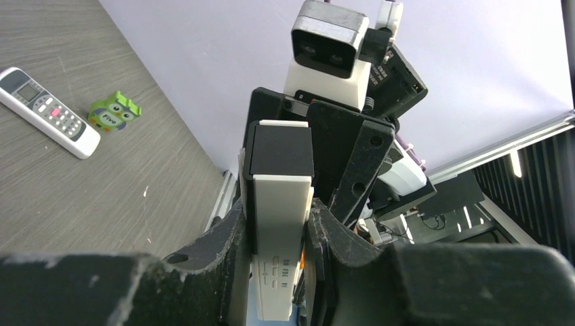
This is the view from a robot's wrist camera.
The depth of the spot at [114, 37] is 62.6 cm.
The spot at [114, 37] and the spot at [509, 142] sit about 103.4 cm from each other.
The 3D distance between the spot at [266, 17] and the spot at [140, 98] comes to 33.9 cm.
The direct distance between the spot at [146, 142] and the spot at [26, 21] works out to 24.8 cm.
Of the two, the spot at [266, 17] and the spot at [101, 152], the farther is the spot at [266, 17].
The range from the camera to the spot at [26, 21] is 43.5 cm.
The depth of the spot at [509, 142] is 81.2 cm.
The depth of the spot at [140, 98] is 62.0 cm.
